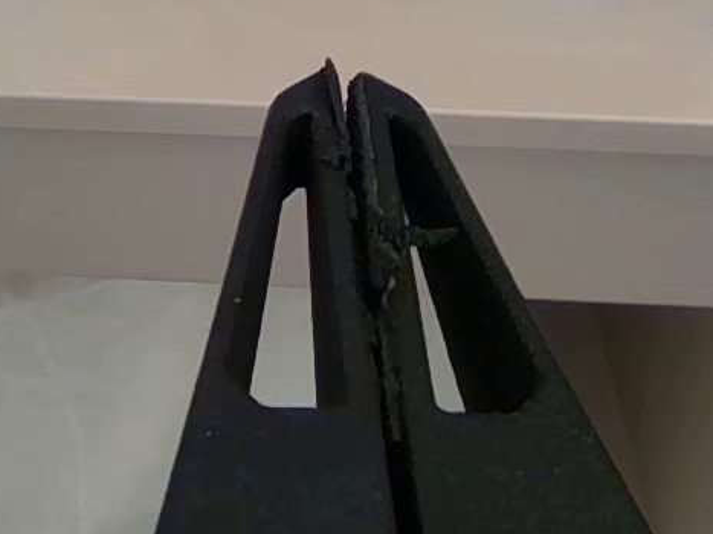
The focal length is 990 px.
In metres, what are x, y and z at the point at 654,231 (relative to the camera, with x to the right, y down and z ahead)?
(0.110, -0.014, 0.381)

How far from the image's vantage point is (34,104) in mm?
324

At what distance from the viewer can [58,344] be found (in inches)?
22.63

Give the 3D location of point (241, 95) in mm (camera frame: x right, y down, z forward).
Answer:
(-39, -58, 330)

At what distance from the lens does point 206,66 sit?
1.115 feet

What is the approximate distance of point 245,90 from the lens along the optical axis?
0.332m

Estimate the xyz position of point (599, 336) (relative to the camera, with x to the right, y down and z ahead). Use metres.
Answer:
(0.208, 0.057, 0.897)

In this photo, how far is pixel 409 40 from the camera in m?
0.358

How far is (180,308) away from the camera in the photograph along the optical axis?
55.2cm

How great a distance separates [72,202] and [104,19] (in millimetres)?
69

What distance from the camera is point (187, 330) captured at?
1.820 ft

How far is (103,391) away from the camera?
1.938 ft

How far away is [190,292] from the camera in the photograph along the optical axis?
0.546 meters
